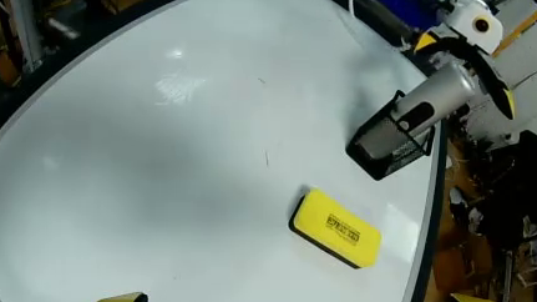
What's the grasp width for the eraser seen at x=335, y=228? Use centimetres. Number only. 5.4
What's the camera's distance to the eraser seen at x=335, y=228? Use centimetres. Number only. 28.8
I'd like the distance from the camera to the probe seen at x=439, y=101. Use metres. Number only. 0.259
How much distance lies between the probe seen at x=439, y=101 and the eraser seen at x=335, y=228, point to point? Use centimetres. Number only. 19.0
